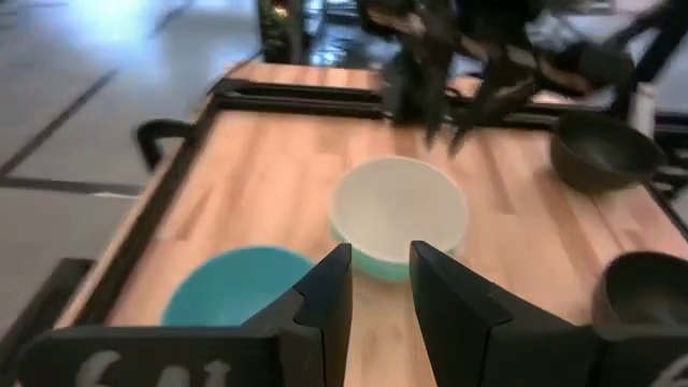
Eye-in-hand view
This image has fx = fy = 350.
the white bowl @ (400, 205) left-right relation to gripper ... right
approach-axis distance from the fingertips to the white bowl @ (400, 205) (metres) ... 0.29
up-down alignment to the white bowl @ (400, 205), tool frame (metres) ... down: 0.10
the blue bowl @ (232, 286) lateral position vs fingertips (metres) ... left: 0.13
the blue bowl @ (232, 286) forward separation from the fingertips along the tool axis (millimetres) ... 200
